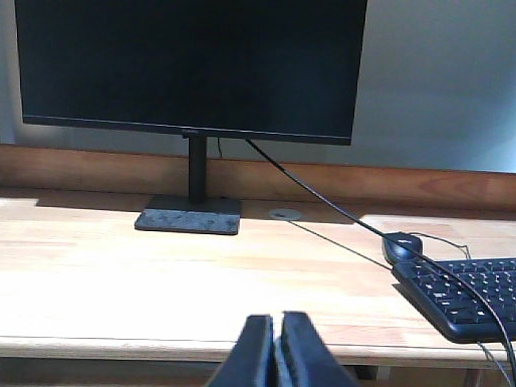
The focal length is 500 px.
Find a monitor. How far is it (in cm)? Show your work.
Position in the image: (191, 65)
Endpoints: (22, 117), (353, 117)
Span in pixels = 353 - 22 = 331 px
Physical span ≈ 55.3 cm
Depth = focal length × physical span / span in pixels = 500 × 55.3 / 331 = 83.5 cm
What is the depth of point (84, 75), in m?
0.810
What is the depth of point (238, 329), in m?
0.591
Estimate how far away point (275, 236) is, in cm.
87.4
